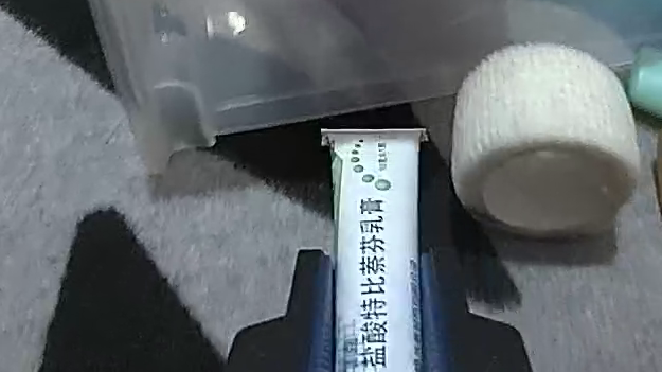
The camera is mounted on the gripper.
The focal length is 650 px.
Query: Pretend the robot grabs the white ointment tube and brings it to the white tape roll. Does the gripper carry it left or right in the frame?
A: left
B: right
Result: B
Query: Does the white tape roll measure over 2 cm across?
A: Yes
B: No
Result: A
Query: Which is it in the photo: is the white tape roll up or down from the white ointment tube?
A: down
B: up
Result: B
